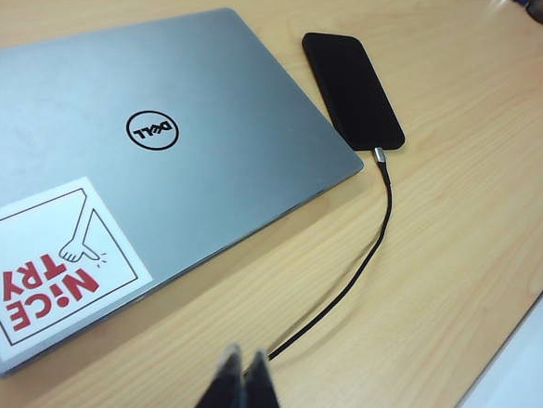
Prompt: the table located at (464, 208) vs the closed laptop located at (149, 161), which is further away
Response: The table

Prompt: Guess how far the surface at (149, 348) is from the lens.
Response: Approx. 28.0 cm

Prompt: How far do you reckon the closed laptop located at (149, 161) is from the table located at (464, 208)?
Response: Approx. 32.3 cm

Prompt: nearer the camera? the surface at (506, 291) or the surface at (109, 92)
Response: The surface at (109, 92)

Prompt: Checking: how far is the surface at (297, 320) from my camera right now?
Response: Approx. 32.1 cm

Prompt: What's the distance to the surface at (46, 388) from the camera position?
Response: Approx. 25.1 cm

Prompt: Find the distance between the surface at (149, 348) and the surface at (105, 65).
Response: Approx. 23.3 cm

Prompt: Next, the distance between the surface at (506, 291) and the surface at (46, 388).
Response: Approx. 38.9 cm

